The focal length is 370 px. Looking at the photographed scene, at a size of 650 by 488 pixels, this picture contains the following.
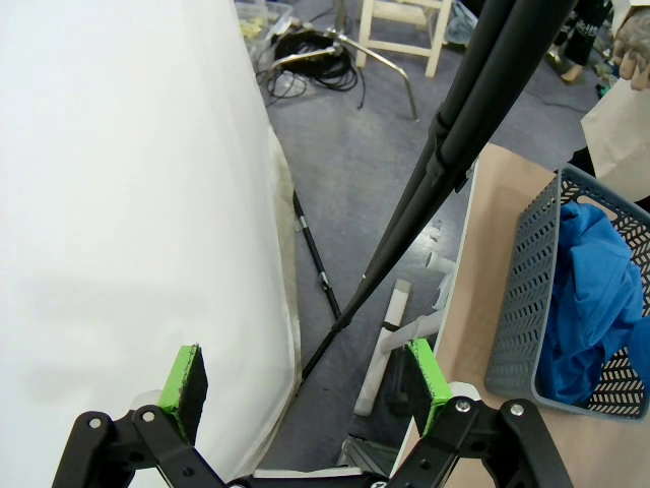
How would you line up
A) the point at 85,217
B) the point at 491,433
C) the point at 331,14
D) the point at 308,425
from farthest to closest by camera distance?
the point at 331,14 > the point at 308,425 > the point at 85,217 > the point at 491,433

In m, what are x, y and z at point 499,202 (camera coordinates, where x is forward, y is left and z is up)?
(0.513, -0.274, 0.073)

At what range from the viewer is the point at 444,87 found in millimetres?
1687

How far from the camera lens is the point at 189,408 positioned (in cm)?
10.7

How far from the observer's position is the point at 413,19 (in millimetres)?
1602

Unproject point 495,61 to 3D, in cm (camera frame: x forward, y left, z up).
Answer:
(15.6, -9.0, 9.7)

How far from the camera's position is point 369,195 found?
1.48 metres

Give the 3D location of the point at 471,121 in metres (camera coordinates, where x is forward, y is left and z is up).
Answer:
(0.201, -0.092, 0.078)

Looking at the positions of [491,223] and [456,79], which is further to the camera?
[491,223]

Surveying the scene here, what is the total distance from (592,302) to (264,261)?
0.83 meters

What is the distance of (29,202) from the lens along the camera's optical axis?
203 millimetres

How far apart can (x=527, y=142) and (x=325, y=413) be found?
1583mm

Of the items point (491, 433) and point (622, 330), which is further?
point (622, 330)

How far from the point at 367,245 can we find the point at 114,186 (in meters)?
1.17

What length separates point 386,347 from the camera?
4.056 ft

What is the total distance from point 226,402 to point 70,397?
16.84 inches

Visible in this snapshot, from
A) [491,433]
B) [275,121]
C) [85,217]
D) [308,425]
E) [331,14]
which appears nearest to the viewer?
[491,433]

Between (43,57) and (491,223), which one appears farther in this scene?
(491,223)

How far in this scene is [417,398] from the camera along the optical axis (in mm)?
118

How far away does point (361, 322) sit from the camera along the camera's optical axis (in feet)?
4.38

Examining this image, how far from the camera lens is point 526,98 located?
1.73m

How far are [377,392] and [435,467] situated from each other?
50.33 inches

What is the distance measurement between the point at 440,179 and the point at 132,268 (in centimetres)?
29.5
